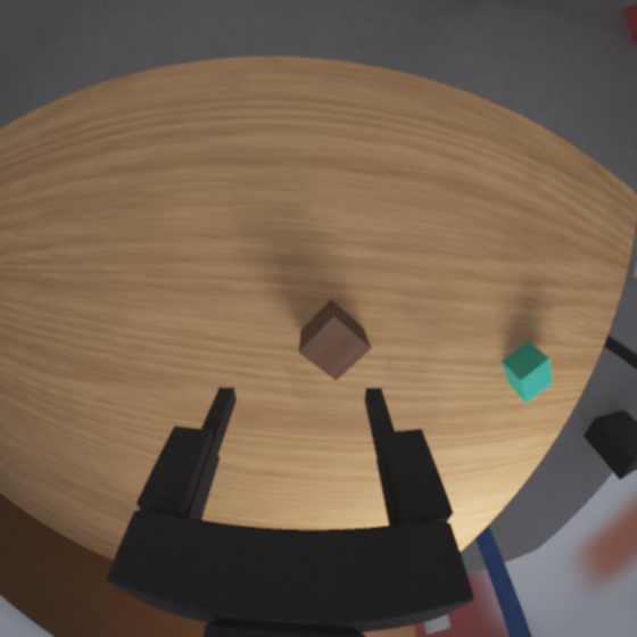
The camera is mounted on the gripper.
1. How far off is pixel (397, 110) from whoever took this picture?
The depth is 174 mm.
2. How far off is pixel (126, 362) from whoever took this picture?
The depth is 251 mm.
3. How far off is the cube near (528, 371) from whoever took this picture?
The depth is 223 mm.
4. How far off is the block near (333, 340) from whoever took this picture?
The depth is 203 mm.
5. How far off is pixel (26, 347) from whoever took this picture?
The depth is 245 mm.
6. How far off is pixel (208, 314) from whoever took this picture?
The depth is 233 mm.
